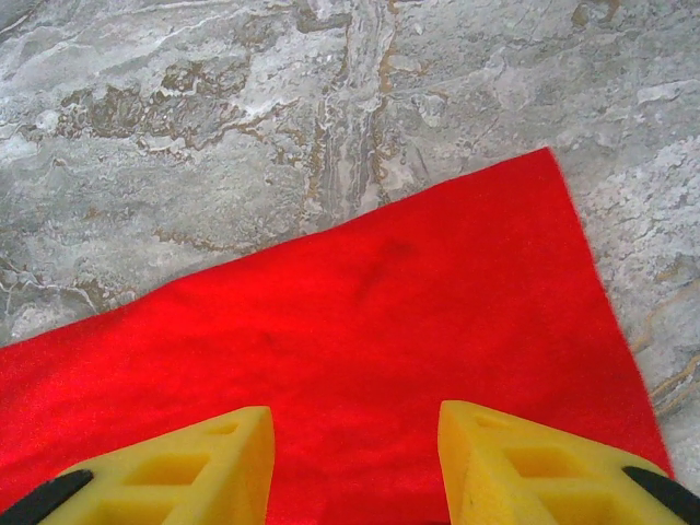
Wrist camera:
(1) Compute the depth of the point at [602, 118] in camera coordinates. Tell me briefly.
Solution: Roughly 14.2 cm from the viewpoint.
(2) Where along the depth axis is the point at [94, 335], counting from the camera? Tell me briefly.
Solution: 20.5 cm.
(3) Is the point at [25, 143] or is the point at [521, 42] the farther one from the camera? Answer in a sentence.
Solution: It would be the point at [25, 143].
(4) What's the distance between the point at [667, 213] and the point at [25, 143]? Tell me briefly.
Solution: Around 30.6 cm.
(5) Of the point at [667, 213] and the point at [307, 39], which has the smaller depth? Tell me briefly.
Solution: Should be the point at [667, 213].
